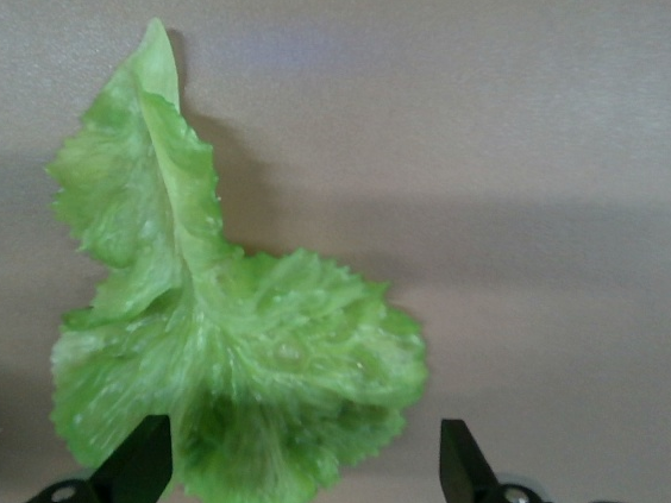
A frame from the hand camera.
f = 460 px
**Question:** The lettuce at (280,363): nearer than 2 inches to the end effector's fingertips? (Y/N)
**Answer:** Y

